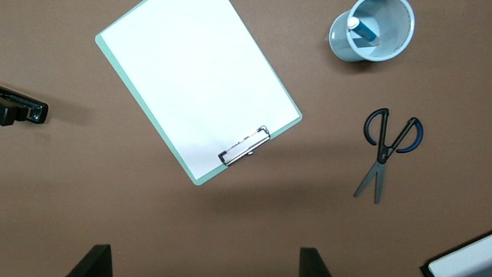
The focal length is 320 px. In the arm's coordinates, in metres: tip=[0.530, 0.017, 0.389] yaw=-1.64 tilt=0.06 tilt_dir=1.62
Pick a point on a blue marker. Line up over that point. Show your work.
Blue marker: pixel (355, 25)
Going straight down, the gripper lands at: (234, 145)
Offset right in the picture ≈ 0.160 m
Offset up in the picture ≈ 0.171 m
Picture right, in the arm's axes = (cos(yaw), sin(yaw)) = (cos(-1.64), sin(-1.64)) = (-0.069, -0.998)
Picture up, in the arm's axes = (-sin(yaw), cos(yaw)) = (0.998, -0.069)
Move = offset right · picture right + offset up · picture up = 0.160 · (-0.069, -0.998) + 0.171 · (0.998, -0.069) = (0.160, -0.171) m
Goal = tip + move = (0.530, 0.017) + (0.160, -0.171) = (0.690, -0.154) m
Distance to move = √(0.160² + (-0.171)²) = 0.234 m
Lined up to begin with (within 0.02 m)? 0.234 ≥ 0.02, so no
